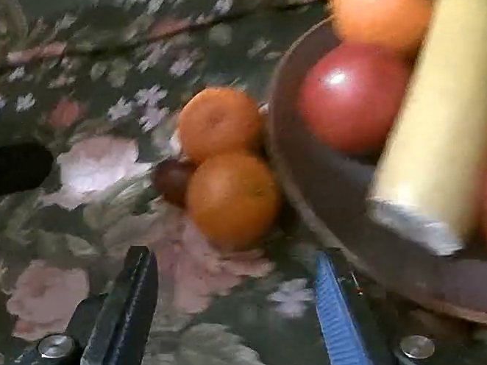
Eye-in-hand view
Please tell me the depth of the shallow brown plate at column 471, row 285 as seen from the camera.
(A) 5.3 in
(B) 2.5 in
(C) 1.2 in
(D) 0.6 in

A

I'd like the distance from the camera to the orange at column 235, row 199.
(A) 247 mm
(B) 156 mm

B

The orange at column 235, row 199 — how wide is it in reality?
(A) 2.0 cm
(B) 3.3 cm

B

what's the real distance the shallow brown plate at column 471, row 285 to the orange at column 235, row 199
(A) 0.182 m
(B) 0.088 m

B

